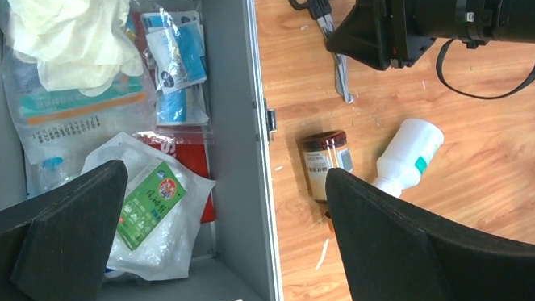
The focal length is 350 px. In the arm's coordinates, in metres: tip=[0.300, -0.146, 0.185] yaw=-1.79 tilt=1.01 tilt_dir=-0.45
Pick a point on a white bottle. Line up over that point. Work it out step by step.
White bottle: at (403, 162)
Where the gripper would land: (172, 166)
Error right in the picture: about 0.248 m
Error up in the picture: about 0.007 m
Picture right, in the arm's axes = (cos(yaw), sin(yaw)) = (cos(-1.79), sin(-1.79)) = (-0.217, -0.976)
Picture up, in the arm's axes = (-sin(yaw), cos(yaw)) = (0.976, -0.217)
Move = error right * picture right + error up * picture up = 0.248 * (-0.217, -0.976) + 0.007 * (0.976, -0.217) = (-0.047, -0.244) m
Target = tip + move = (0.300, -0.146) + (-0.047, -0.244) = (0.253, -0.390) m
Distance to move = sqrt((-0.047)^2 + (-0.244)^2) = 0.248 m
Lined up before the move (within 0.02 m)? 0.248 >= 0.02, so no
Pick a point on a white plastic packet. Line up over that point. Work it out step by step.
White plastic packet: at (158, 261)
Where the gripper would land: (172, 166)
Error right in the picture: about -0.006 m
Error up in the picture: about -0.070 m
Picture right, in the arm's axes = (cos(yaw), sin(yaw)) = (cos(-1.79), sin(-1.79)) = (-0.217, -0.976)
Picture up, in the arm's axes = (-sin(yaw), cos(yaw)) = (0.976, -0.217)
Move = error right * picture right + error up * picture up = -0.006 * (-0.217, -0.976) + (-0.070) * (0.976, -0.217) = (-0.067, 0.021) m
Target = tip + move = (0.300, -0.146) + (-0.067, 0.021) = (0.233, -0.125) m
Distance to move = sqrt((-0.067)^2 + 0.021^2) = 0.070 m
Lined up before the move (within 0.02 m)? 0.070 >= 0.02, so no
